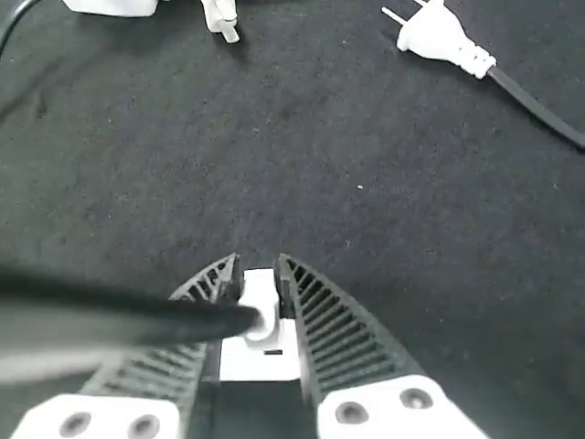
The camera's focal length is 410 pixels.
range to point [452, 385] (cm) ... 14.0
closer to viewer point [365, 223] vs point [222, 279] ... point [222, 279]
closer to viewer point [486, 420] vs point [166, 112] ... point [486, 420]
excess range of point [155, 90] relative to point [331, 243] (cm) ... 3.1
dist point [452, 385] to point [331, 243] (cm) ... 6.4
